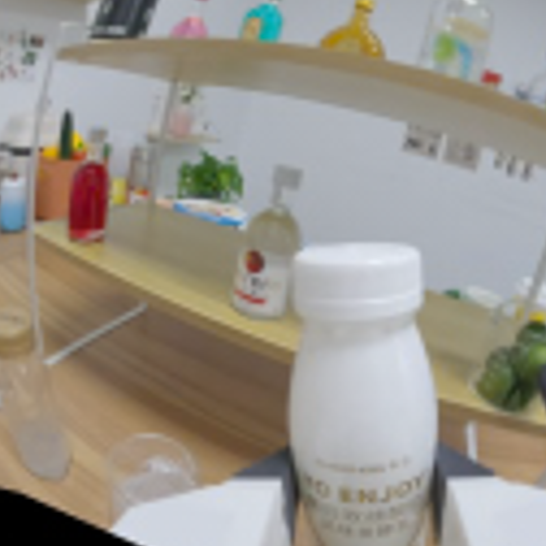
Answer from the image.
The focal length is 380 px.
How far is the spot at 88,392 from the spot at pixel 465,262?
Answer: Around 194.8 cm
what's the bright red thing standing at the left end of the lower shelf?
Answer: It's a glass bottle that looks full of red liquid.
What's the camera's distance to the spot at pixel 465,262?
Answer: Around 185.3 cm
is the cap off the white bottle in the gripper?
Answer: No, the white cap is still on it.
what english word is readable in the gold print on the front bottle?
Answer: ENJOY
